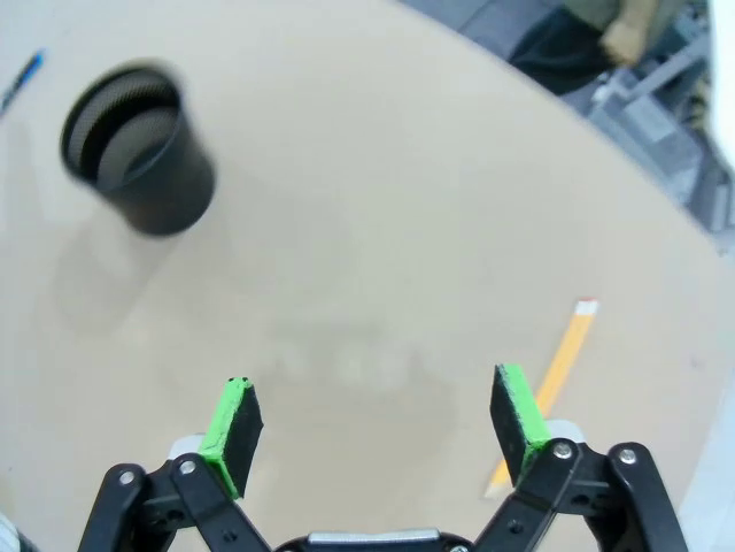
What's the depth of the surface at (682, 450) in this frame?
31.7 cm
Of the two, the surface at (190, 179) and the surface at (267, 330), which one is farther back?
the surface at (267, 330)
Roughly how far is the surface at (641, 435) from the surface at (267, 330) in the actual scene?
34.4 cm
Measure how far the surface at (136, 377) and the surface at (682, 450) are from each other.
50.5 cm
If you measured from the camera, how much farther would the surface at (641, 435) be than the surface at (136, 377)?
5.0 cm
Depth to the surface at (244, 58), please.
31.1 cm
